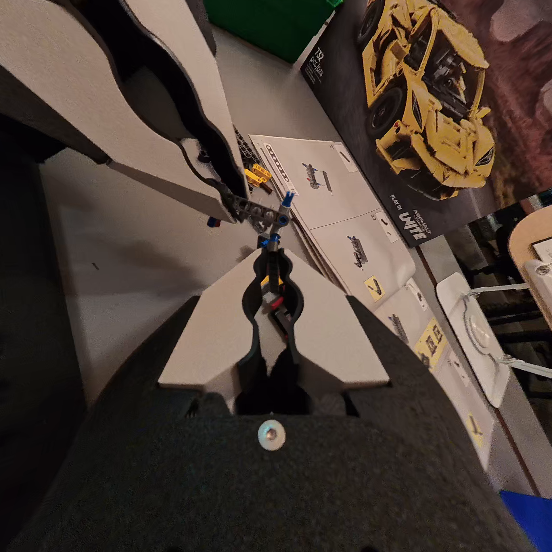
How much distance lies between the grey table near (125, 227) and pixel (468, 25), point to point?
445 millimeters
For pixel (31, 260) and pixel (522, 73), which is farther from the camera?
pixel (522, 73)
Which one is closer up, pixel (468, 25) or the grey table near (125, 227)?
the grey table near (125, 227)
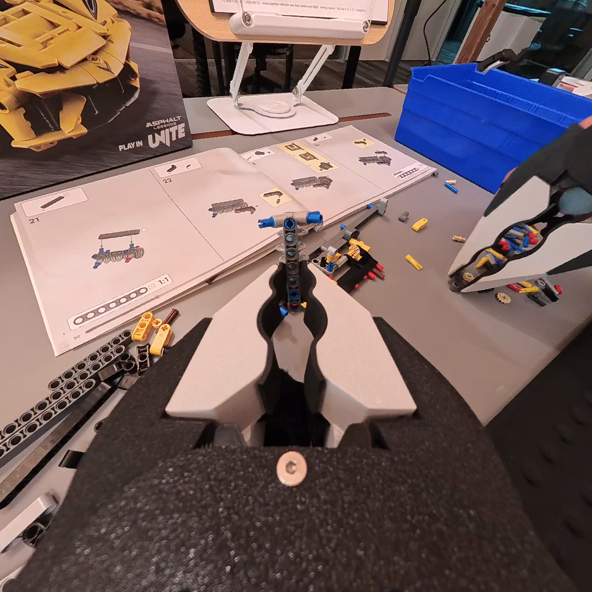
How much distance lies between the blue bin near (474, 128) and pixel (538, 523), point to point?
457 millimeters
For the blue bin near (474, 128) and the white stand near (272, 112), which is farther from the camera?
the white stand
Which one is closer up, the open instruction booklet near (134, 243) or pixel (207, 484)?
pixel (207, 484)
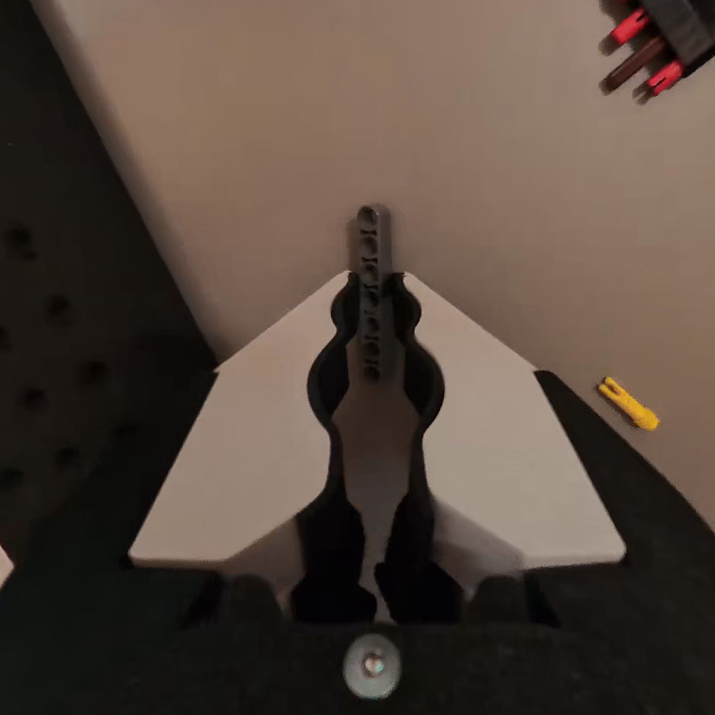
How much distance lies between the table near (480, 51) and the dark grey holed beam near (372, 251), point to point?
63 millimeters
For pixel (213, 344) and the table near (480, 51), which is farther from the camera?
pixel (213, 344)
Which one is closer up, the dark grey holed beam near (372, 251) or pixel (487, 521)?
pixel (487, 521)
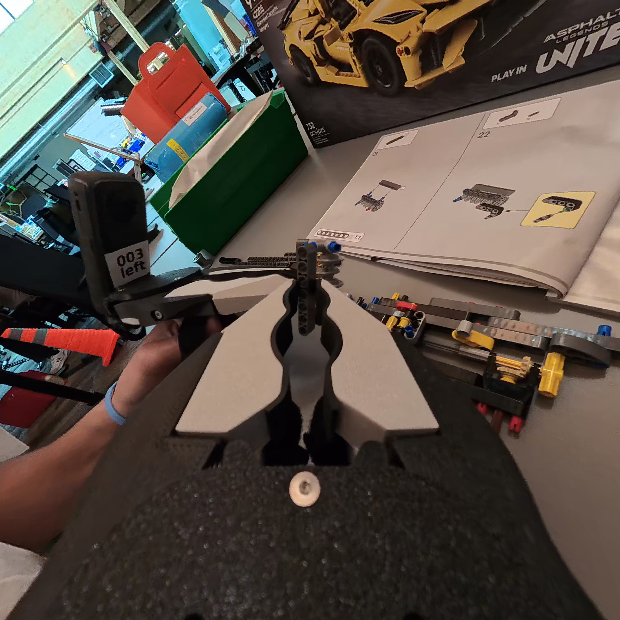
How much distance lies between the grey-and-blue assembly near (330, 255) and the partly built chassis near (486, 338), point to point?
111 millimeters
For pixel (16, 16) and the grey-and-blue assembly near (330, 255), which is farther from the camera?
pixel (16, 16)
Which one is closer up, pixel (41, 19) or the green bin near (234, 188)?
the green bin near (234, 188)
